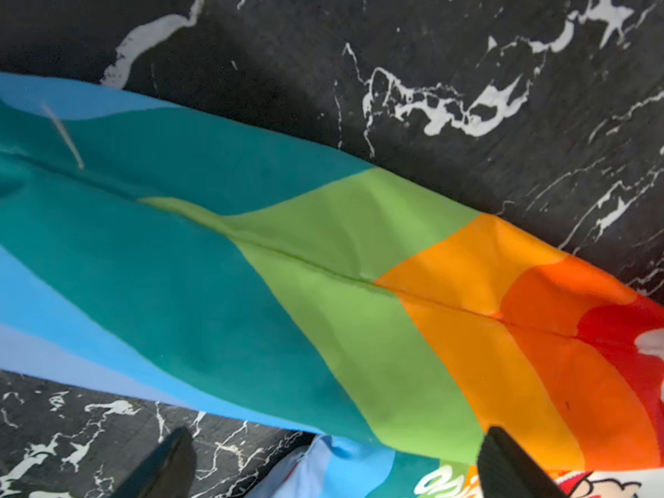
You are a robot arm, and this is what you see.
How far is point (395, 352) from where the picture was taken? 13.4 centimetres
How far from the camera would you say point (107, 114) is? 10.5 centimetres
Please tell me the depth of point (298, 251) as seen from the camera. 12.2 centimetres
